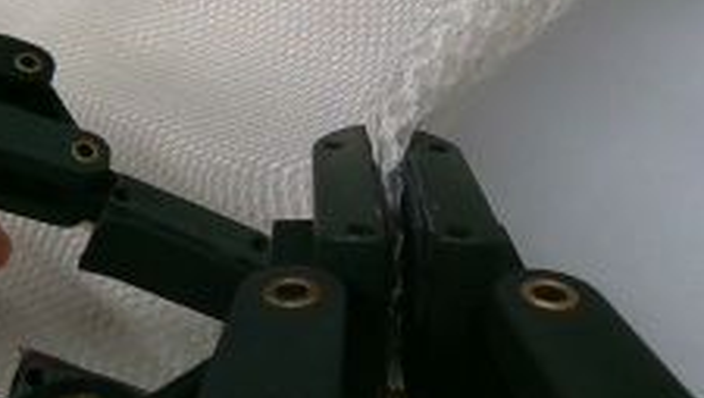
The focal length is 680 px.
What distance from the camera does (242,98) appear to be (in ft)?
0.673

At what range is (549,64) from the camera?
0.189 m

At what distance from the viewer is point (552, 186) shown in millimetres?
171

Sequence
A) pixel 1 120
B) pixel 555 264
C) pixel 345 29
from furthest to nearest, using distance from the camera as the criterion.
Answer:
pixel 345 29 → pixel 555 264 → pixel 1 120

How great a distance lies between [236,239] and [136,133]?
95mm

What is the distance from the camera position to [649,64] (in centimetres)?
18.4

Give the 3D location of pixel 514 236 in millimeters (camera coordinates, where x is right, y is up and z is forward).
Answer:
(39, -9, 165)

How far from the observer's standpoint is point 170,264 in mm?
124

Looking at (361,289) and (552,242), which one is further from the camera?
(552,242)

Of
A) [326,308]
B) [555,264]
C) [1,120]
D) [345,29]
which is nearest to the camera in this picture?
[326,308]

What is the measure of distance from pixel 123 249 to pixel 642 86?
13.8cm

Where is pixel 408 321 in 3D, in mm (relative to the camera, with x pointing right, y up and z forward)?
(7, -15, 86)

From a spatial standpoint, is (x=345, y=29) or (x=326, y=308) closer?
(x=326, y=308)

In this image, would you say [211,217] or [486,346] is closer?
[486,346]

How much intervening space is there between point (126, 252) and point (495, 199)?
0.300 ft

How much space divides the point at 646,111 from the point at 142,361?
13.9 centimetres

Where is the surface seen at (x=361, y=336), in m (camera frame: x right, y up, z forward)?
(0.001, -0.016, 0.080)

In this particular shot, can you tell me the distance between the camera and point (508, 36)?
0.390ft

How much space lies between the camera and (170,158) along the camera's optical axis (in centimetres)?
19.2

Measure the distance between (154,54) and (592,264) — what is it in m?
0.150

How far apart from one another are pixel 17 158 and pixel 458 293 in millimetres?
73

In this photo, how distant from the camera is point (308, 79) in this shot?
0.665 ft

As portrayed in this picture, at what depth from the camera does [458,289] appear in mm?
77
